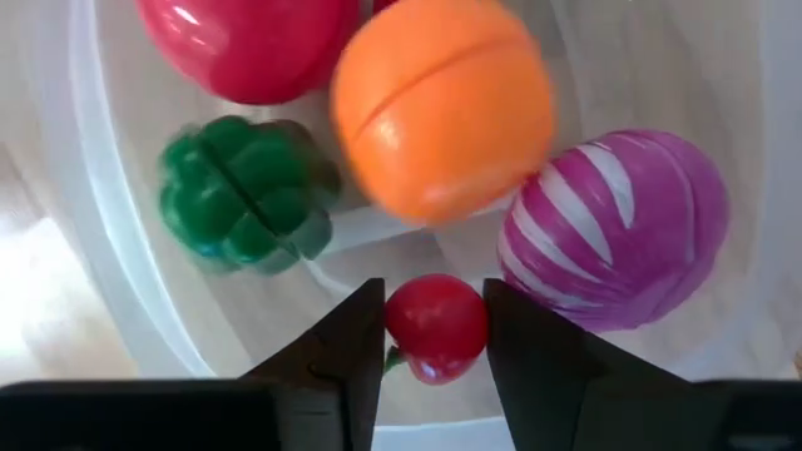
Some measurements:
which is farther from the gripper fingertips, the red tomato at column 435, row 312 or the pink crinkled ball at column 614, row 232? the pink crinkled ball
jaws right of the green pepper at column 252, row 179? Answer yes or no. yes
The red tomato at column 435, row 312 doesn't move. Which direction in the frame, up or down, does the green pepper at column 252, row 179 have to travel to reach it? down
